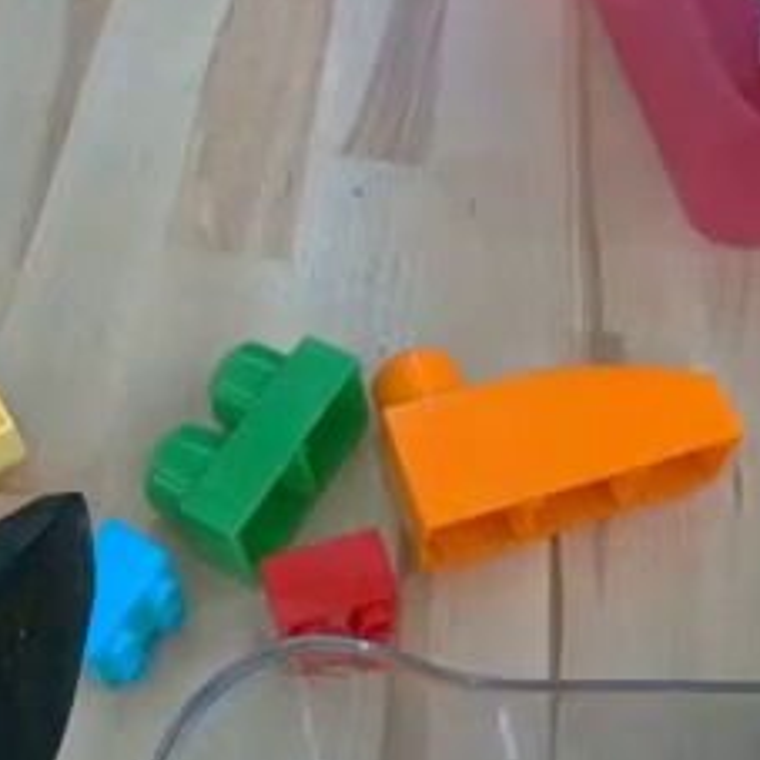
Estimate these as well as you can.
Of the green plastic block near [242, 477] and the small red plastic block near [333, 587], the narrower object in reality is the small red plastic block.
The small red plastic block near [333, 587], when compared with the orange wedge-shaped plastic block near [534, 453] in the photo, sits on the left.
Relative to the green plastic block near [242, 477], the orange wedge-shaped plastic block near [534, 453] is on the right in the image.
Considering only the image's vertical axis, the way the orange wedge-shaped plastic block near [534, 453] lies from the small red plastic block near [333, 587] is up.
